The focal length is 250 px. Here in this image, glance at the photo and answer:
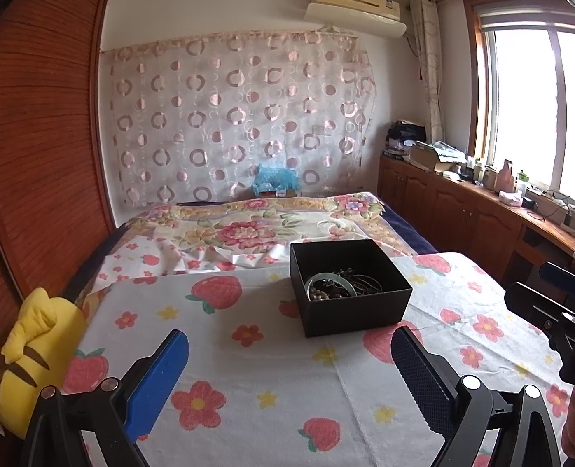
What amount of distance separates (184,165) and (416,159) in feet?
6.080

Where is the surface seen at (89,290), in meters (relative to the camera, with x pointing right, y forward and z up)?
(-0.619, 0.595, -0.158)

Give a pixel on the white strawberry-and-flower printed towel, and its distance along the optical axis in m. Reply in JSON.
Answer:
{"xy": [274, 374], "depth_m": 0.227}

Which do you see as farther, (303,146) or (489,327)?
(303,146)

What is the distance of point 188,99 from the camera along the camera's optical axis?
1.717 m

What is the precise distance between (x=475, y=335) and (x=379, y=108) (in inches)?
88.94

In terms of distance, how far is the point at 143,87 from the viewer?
1573 mm

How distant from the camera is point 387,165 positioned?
6.970ft

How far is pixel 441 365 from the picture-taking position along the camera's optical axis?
0.069 m

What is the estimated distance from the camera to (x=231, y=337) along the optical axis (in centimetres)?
27.1

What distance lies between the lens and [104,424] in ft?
0.125

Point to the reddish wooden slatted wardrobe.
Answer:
[39, 143]

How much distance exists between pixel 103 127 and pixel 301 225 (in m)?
1.905

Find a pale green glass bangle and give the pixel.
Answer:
[329, 283]

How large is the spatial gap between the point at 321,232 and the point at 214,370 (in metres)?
0.970

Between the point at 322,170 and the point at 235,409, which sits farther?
the point at 322,170

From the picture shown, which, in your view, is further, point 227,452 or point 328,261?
point 328,261

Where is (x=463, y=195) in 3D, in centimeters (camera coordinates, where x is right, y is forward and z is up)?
(108.6, 128.9, 26.6)

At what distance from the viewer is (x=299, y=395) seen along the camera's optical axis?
20.5 centimetres

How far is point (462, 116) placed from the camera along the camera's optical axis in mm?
1534
